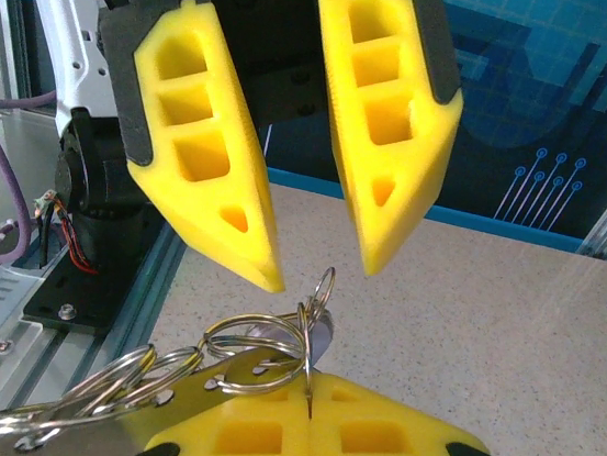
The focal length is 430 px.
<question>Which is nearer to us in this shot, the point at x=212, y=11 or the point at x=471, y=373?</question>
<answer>Pretty sure it's the point at x=212, y=11.</answer>
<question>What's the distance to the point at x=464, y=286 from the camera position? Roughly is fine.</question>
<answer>Approximately 56 cm.</answer>
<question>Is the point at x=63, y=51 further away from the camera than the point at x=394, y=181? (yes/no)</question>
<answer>Yes.</answer>
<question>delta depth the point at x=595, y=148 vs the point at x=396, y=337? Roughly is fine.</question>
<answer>By about 26 cm.</answer>
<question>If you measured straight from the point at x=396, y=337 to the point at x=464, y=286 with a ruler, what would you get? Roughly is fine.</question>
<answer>Just about 16 cm.</answer>
